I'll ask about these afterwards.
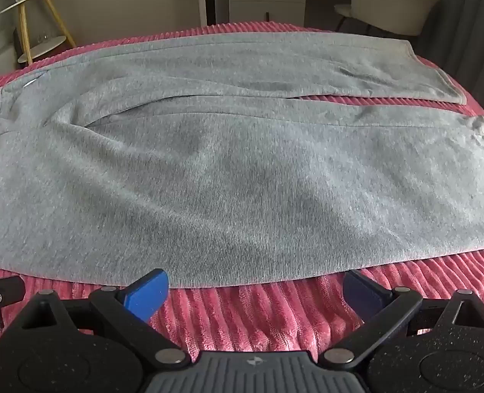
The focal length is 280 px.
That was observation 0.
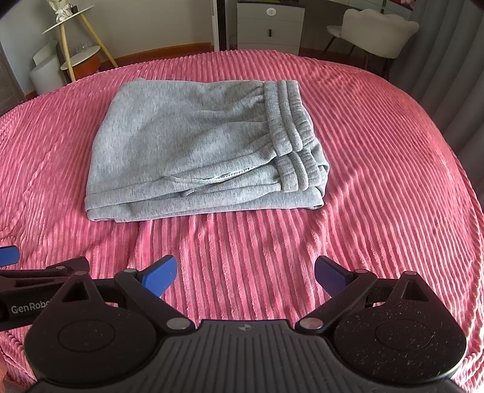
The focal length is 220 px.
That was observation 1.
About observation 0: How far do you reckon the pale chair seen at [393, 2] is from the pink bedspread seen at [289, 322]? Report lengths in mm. roughly 1554 millimeters
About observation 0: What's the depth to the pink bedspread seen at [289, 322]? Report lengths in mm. Looks like 208 millimeters.
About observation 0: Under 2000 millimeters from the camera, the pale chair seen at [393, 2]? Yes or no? Yes.
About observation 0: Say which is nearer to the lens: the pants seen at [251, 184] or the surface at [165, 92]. It looks like the pants seen at [251, 184] is nearer.
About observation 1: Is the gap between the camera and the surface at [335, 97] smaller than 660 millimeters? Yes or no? Yes.
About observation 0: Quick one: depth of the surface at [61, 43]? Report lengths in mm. That's 1562 millimeters.
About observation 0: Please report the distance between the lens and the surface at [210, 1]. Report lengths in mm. Its depth is about 1451 millimeters.
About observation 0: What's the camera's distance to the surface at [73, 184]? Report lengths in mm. Maybe 299 millimeters.
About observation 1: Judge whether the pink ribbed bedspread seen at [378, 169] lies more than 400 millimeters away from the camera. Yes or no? No.
